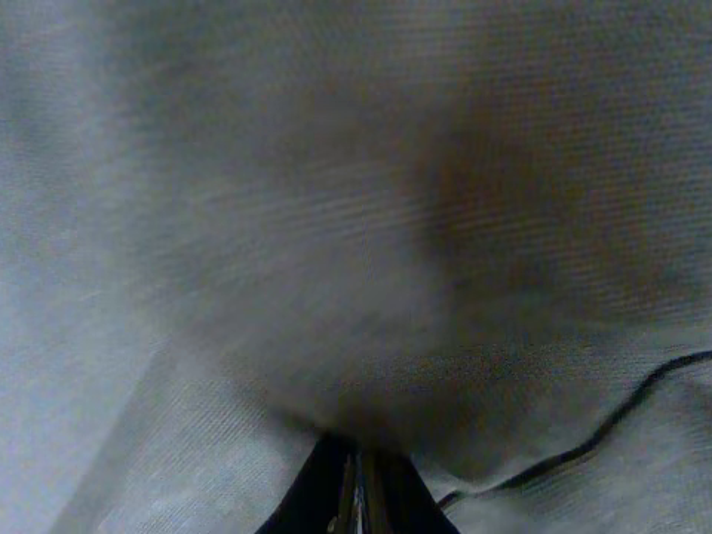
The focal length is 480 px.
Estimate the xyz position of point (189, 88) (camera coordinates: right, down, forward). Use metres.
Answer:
(-0.025, -0.027, 0.071)

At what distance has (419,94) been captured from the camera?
6.5 cm

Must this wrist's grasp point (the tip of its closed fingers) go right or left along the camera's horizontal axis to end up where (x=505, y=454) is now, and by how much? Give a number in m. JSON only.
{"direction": "right", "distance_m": 0.027}

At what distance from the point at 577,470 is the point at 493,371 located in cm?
2.5

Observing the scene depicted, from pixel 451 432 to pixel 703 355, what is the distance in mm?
42

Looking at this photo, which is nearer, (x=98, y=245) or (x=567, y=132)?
(x=567, y=132)

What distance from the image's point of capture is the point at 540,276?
7.3 centimetres

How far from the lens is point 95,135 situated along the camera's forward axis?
79 millimetres

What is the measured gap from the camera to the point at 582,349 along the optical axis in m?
0.08

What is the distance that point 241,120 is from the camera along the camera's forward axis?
0.236 feet

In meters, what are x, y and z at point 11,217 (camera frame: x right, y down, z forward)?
(-0.065, -0.009, 0.090)

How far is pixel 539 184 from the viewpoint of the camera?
0.221 feet

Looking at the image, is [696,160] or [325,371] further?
[325,371]

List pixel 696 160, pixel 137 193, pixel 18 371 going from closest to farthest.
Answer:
pixel 696 160, pixel 137 193, pixel 18 371

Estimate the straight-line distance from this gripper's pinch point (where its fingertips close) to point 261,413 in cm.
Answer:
2.0

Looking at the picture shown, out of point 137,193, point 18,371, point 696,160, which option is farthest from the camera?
point 18,371

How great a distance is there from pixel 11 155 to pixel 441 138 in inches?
2.94

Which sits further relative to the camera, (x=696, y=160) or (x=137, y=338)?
(x=137, y=338)

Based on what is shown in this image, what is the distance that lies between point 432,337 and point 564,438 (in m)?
0.03

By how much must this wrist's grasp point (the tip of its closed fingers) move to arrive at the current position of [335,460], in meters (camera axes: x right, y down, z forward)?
(-0.003, -0.005, -0.022)

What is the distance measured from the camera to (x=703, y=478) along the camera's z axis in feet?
0.26

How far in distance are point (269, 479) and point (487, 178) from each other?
0.249 ft

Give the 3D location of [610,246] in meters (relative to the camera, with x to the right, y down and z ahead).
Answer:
(0.036, -0.003, 0.068)

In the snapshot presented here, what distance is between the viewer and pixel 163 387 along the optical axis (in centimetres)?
9.5

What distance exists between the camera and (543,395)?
0.08 metres
